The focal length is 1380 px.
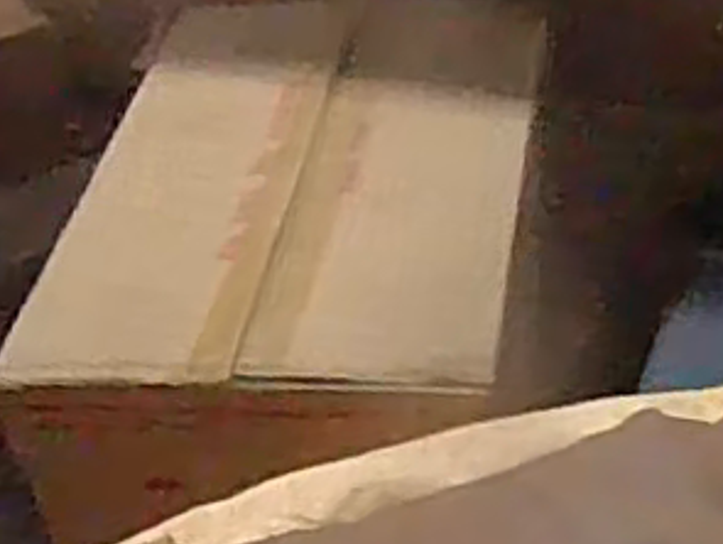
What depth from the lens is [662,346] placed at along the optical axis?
86.8 centimetres

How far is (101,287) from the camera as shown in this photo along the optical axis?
784 millimetres

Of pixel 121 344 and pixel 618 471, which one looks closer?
pixel 618 471

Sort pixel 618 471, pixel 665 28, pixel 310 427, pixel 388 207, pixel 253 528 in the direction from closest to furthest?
1. pixel 253 528
2. pixel 618 471
3. pixel 310 427
4. pixel 388 207
5. pixel 665 28

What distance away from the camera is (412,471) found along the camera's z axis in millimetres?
515

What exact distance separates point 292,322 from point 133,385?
93 mm

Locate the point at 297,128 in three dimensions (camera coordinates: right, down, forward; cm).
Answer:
(-4.0, -9.0, 88.5)

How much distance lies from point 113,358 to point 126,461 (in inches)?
2.21

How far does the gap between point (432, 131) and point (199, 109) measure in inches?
6.20

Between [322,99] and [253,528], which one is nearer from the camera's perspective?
[253,528]

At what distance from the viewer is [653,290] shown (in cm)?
88.2

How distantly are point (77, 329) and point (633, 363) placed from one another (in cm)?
34.5

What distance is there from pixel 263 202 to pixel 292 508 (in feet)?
1.148

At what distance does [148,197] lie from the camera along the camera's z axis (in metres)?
0.836

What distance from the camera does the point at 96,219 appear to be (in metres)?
0.827

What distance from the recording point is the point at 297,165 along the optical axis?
0.854 meters

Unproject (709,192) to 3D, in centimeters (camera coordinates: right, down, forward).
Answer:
(22.3, -5.1, 88.2)

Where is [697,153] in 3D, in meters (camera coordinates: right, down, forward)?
(0.217, -0.077, 0.889)

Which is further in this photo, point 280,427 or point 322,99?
point 322,99

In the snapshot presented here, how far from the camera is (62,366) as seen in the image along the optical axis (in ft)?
2.480

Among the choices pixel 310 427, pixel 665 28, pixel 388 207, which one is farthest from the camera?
pixel 665 28

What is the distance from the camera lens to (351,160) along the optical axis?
2.797ft

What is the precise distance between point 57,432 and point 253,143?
228 millimetres
